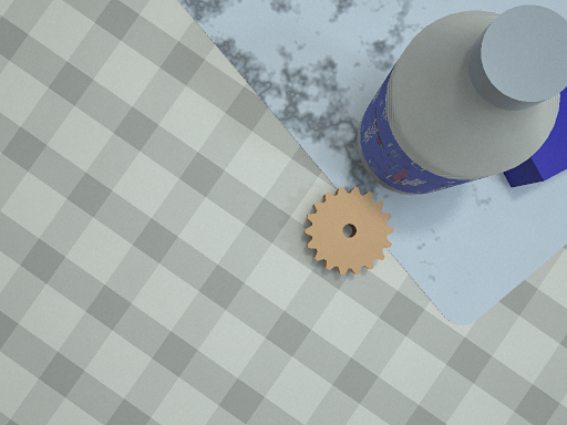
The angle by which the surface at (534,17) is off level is 0 deg.
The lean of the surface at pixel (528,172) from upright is 0 deg.
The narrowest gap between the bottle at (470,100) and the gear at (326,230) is 1.0 centimetres.
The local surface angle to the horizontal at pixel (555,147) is 0 deg.
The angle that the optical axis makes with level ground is 88 deg.
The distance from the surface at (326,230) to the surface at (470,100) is 13.9 centimetres.
